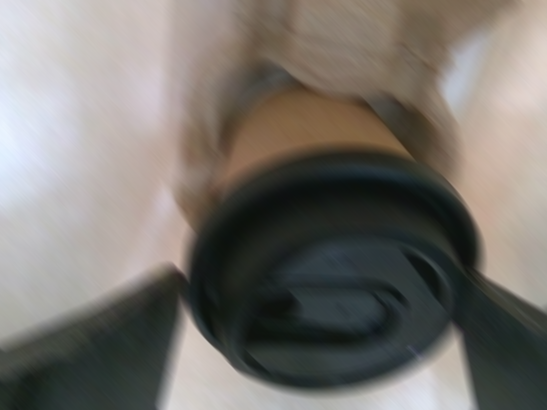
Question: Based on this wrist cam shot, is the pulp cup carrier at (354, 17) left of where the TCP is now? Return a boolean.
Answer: false

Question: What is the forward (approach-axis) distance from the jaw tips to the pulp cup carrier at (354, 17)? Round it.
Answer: 3 inches

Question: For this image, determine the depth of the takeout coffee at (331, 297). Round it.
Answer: 5 inches

